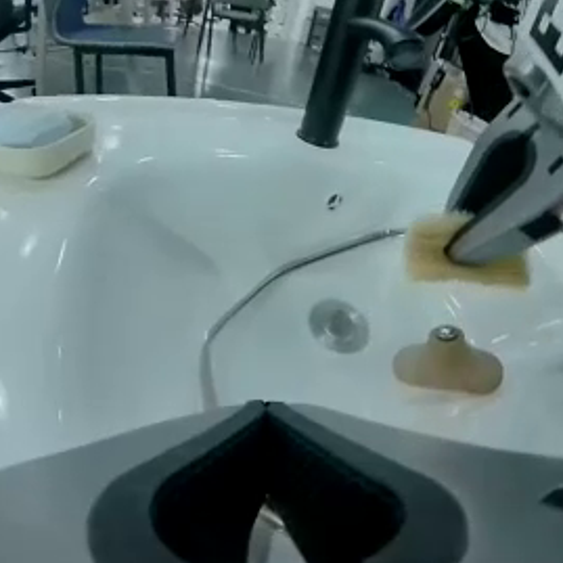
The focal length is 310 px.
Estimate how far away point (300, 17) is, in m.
3.87
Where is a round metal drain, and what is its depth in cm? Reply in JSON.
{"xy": [333, 321], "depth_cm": 28.7}
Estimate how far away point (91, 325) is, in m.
0.14
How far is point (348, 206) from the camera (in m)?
0.30
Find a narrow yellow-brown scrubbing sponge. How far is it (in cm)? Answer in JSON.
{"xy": [428, 239], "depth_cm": 19.9}
